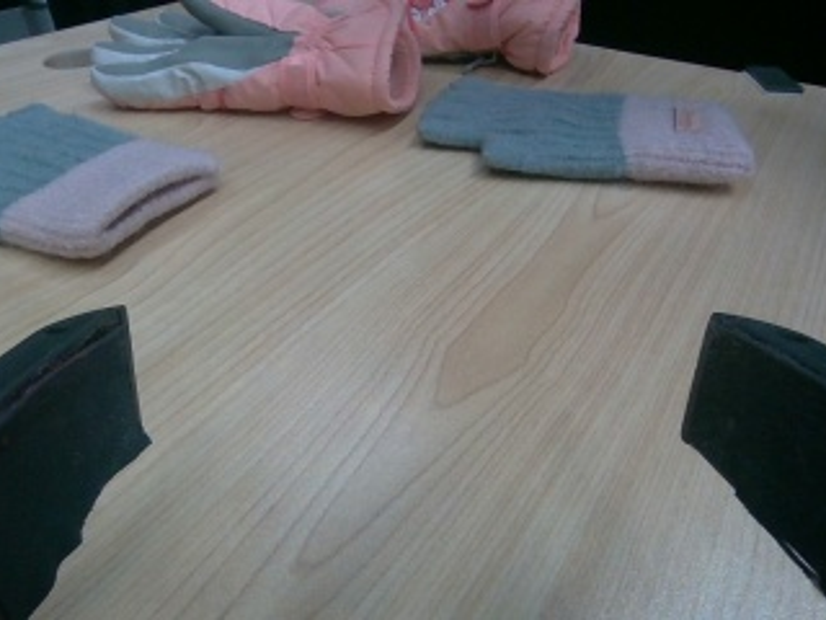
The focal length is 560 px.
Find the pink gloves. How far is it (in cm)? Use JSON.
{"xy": [329, 50], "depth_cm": 29.7}
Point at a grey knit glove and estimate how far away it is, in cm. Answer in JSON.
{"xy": [45, 187], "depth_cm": 23.7}
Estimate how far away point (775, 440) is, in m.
0.074
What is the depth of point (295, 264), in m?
0.215
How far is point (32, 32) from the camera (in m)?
1.462
